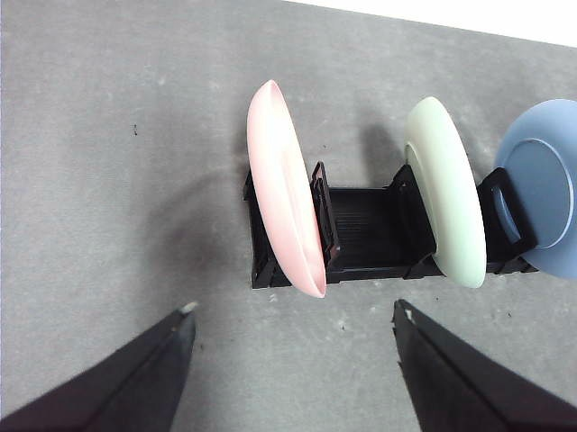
Question: versus the black rack at 375,231, is the pink plate at 277,166 farther or closer in camera depth?
[A] farther
[B] closer
Answer: B

Question: Pretend the robot grabs the pink plate at 277,166 and brings it to the black rack at 375,231. Does the gripper carry it left or right in the frame?
[A] right
[B] left
Answer: A

Question: versus the blue plate at 537,153, is the pink plate at 277,166 farther or closer in camera depth?
[A] farther
[B] closer
Answer: B

